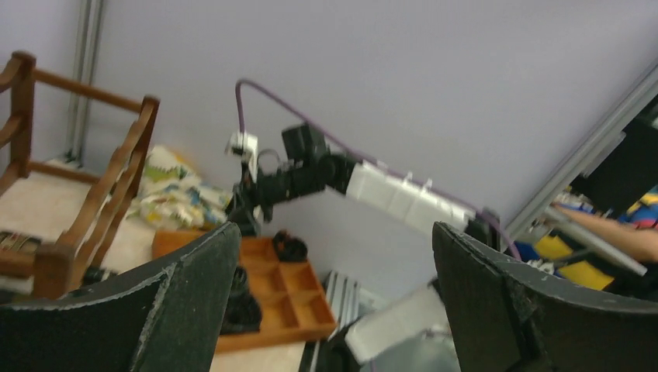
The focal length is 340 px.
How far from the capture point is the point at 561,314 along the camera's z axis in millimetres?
63

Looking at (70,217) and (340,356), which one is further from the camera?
(70,217)

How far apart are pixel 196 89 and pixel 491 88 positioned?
63.9 cm

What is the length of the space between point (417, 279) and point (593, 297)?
0.872 m

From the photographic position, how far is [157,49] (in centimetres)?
72.7

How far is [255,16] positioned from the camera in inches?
26.73

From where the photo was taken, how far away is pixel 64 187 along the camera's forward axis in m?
0.723

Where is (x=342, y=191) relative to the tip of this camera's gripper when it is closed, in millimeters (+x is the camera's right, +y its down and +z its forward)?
(12, -12, 366)

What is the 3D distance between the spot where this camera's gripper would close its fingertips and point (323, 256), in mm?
772

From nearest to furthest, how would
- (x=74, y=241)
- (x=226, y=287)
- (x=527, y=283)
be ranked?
(x=527, y=283)
(x=226, y=287)
(x=74, y=241)

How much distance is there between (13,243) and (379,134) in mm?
668

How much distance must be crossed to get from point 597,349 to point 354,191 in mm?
452

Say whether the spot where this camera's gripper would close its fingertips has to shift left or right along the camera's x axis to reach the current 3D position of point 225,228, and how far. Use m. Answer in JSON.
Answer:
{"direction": "left", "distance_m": 0.043}

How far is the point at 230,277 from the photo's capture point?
0.137m

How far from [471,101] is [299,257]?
52.1 centimetres

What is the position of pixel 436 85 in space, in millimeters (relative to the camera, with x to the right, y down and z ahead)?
(212, -209, 696)

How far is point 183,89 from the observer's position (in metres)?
0.759

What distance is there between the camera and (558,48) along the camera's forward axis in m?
0.637

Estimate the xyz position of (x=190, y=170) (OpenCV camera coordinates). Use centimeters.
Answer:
(-35.3, -3.9, 81.8)

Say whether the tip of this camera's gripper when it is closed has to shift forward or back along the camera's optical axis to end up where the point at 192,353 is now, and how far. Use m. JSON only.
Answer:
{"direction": "back", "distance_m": 0.048}

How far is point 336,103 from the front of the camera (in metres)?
0.736

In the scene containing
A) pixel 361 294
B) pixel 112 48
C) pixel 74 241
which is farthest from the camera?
pixel 361 294

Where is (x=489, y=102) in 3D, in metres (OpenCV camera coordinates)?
(0.323, -0.174, 0.694)

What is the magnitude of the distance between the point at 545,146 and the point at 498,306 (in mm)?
761

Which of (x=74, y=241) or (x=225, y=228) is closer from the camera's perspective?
(x=225, y=228)

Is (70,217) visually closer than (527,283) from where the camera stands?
No

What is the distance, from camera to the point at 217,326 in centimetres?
12.2
